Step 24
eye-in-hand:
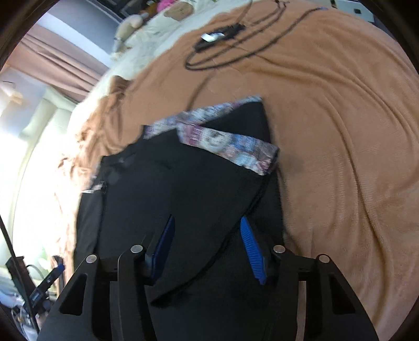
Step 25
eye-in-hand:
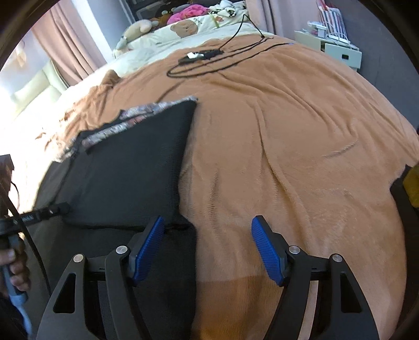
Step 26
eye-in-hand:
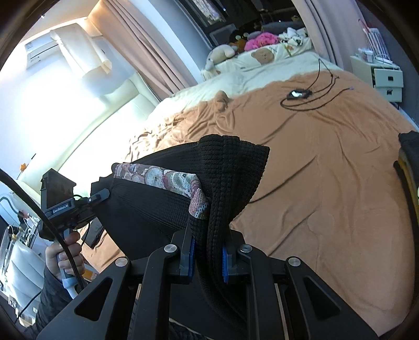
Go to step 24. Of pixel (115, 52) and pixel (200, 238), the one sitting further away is pixel (115, 52).
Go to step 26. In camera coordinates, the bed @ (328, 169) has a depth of 302 mm.
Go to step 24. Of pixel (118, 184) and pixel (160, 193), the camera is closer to pixel (160, 193).
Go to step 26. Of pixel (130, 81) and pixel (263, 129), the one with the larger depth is pixel (130, 81).
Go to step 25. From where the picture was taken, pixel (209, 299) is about 113 mm away.
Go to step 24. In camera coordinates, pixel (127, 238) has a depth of 225 mm.
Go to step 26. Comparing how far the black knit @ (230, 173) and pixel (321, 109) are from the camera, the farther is pixel (321, 109).
